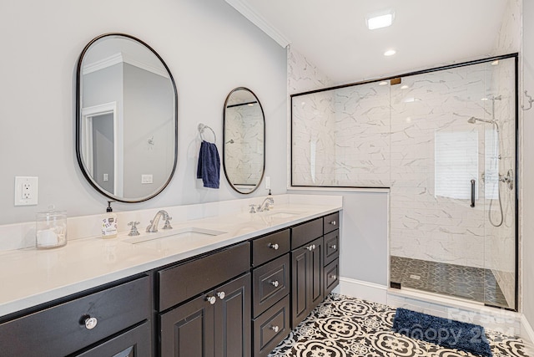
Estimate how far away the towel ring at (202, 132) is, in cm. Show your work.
Endpoints: (199, 123), (215, 144)
Physical span ~ 19.0 cm
Span in pixels = sqrt((215 - 199)**2 + (144 - 123)**2) = 26 px
Focal length ~ 290 px
Depth = focal length * physical span / span in pixels = 290 * 19.0 / 26 = 211.9 cm
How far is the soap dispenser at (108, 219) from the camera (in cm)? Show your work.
Endpoints: (109, 200), (109, 238)
Physical span ~ 17.6 cm
Span in pixels = 238 - 200 = 38 px
Depth = focal length * physical span / span in pixels = 290 * 17.6 / 38 = 134.3 cm
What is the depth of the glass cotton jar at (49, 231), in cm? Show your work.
Endpoints: (51, 210), (51, 248)
Physical span ~ 15.6 cm
Span in pixels = 248 - 210 = 38 px
Depth = focal length * physical span / span in pixels = 290 * 15.6 / 38 = 119.1 cm
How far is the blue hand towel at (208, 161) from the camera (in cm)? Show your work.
Endpoints: (210, 142), (208, 188)
Physical span ~ 31.2 cm
Span in pixels = sqrt((210 - 208)**2 + (188 - 142)**2) = 46 px
Depth = focal length * physical span / span in pixels = 290 * 31.2 / 46 = 196.7 cm
